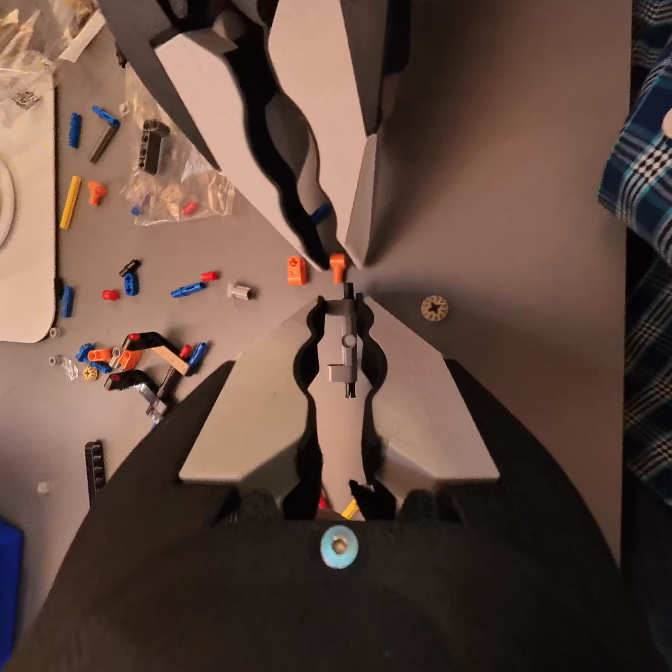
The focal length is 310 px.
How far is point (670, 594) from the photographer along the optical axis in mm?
132

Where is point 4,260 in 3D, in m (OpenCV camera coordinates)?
(-0.274, -0.063, 0.261)

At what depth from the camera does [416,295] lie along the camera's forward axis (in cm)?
15.4

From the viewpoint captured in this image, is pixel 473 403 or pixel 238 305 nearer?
pixel 473 403

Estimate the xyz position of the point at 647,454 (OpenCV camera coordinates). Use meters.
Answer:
(0.149, 0.056, 0.146)

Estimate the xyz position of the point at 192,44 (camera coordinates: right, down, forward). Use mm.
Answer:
(-45, -92, 97)

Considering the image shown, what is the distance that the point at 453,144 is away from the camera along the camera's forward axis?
14.5 centimetres

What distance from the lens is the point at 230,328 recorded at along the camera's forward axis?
0.633ft

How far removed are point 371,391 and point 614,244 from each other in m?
0.12

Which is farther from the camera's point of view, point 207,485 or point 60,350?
point 60,350

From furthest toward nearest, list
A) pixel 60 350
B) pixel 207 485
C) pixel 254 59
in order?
pixel 60 350 > pixel 254 59 > pixel 207 485

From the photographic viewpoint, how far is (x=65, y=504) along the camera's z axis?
0.823 feet

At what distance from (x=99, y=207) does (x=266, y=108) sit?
0.17 meters

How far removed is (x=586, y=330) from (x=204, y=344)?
0.656 ft

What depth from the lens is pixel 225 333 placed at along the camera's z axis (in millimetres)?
194

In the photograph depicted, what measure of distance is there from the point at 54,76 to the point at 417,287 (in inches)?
12.61

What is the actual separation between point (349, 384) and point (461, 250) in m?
0.08

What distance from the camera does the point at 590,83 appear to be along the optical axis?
12.6 centimetres

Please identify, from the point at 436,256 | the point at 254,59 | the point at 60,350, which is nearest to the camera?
the point at 254,59

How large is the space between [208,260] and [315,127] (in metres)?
0.12

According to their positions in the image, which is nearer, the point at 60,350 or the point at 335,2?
the point at 335,2

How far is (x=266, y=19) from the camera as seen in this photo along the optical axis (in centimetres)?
9.2

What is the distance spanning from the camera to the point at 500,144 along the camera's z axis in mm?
138
